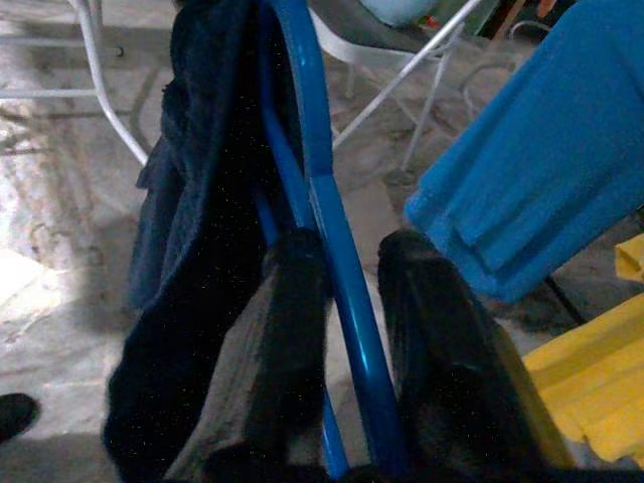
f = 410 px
**Question:** Of the surface at <398, 176> and the surface at <10, 353>, which lies nearer to the camera?
1: the surface at <10, 353>
2: the surface at <398, 176>
**Answer:** 1: the surface at <10, 353>

**Question:** What depth would a depth sensor at the camera report for the surface at <518, 273>?
1: 86 cm
2: 263 cm
3: 125 cm
4: 181 cm
**Answer:** 1: 86 cm

**Question:** Tell me whether the surface at <199, 163> is closer to the camera than the blue bar at <340, 265>.
1: Yes
2: No
**Answer:** 2: No

**Question:** Estimate the extra distance from the camera to the surface at <29, 267> compared with the surface at <345, 274>.
1: 107 cm
2: 68 cm
3: 28 cm
4: 44 cm
**Answer:** 2: 68 cm

**Question:** Check: the surface at <253, 468> nearer than 10 cm to camera?
1: No
2: Yes
**Answer:** 2: Yes

**Question:** Distance of the surface at <398, 176> relative to the blue bar at <340, 265>?
1: 28 cm
2: 121 cm
3: 254 cm
4: 58 cm
**Answer:** 2: 121 cm

